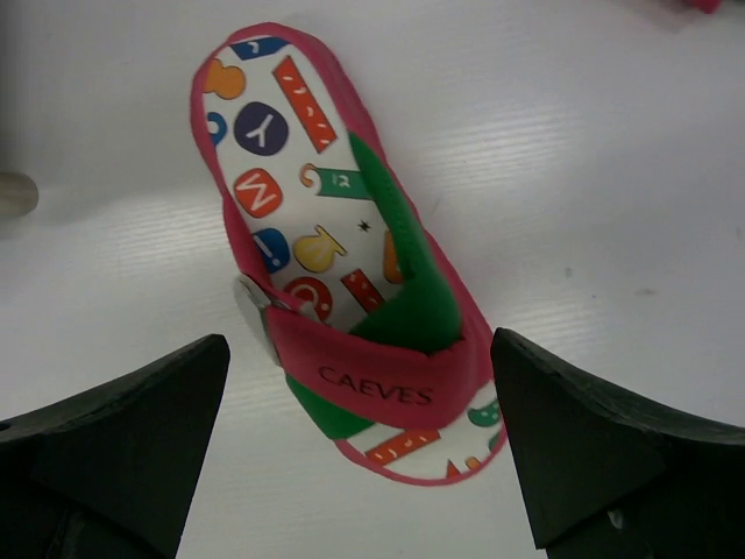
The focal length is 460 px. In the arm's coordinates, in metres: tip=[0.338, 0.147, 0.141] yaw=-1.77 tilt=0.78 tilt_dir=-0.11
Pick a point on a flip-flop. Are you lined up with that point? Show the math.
Flip-flop: at (378, 334)
Going straight down, the gripper lands at: (368, 323)
Error right in the image ~ 0.004 m
Error up in the image ~ -0.004 m
Image right, in the arm's axes = (cos(yaw), sin(yaw)) = (cos(-1.77), sin(-1.77)) = (-0.198, -0.980)
Image up, in the arm's axes = (-sin(yaw), cos(yaw)) = (0.980, -0.198)
Move = error right * image right + error up * image up = 0.004 * (-0.198, -0.980) + (-0.004) * (0.980, -0.198) = (-0.005, -0.003) m
Target = tip + move = (0.338, 0.147) + (-0.005, -0.003) = (0.333, 0.144) m
Distance to move = sqrt((-0.005)**2 + (-0.003)**2) = 0.006 m
Lined up (within 0.02 m)? 0.006 < 0.02, so yes
